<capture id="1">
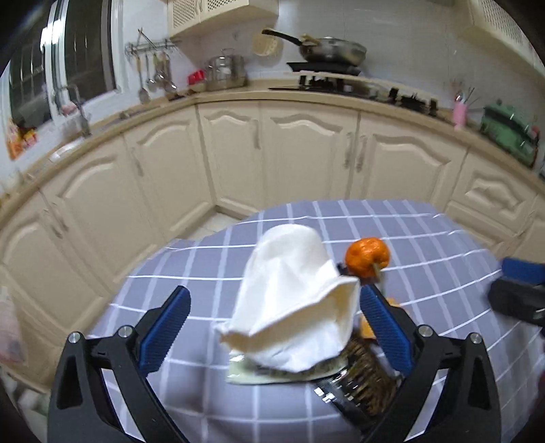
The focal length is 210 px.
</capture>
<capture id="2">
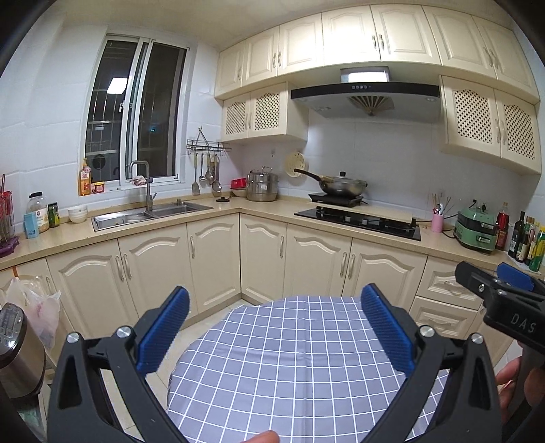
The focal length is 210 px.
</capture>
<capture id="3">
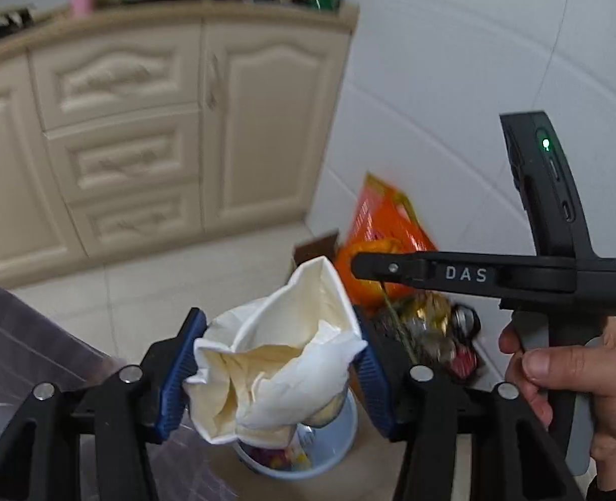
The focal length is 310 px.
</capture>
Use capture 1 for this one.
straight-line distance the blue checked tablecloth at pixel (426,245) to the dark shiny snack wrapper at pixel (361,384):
0.174 m.
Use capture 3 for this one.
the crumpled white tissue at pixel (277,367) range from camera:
0.088 m.
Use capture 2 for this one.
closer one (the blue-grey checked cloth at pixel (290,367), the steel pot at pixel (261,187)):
The blue-grey checked cloth.
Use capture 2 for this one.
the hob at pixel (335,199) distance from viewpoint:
1.206 m.
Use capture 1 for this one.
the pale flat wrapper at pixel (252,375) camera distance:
0.115 m.
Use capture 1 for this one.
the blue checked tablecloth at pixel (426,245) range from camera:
0.193 m.
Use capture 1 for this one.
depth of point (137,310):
0.151 m.
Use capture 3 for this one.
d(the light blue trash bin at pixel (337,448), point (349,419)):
0.065 m.
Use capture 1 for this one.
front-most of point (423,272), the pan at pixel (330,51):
Point (423,272).
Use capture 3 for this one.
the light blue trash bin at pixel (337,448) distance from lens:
0.525 m.
